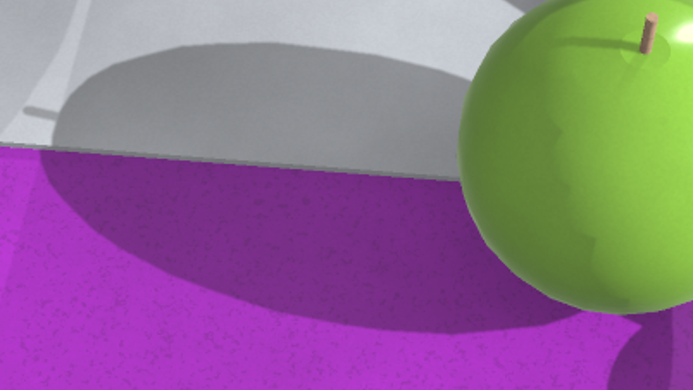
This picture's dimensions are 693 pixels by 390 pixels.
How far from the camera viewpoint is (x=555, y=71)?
17.06 inches

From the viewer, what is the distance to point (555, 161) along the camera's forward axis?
429 millimetres

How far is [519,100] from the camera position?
43.5cm

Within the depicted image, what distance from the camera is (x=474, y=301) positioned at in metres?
0.478

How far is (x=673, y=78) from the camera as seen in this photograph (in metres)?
0.429

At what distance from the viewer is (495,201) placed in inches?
17.39
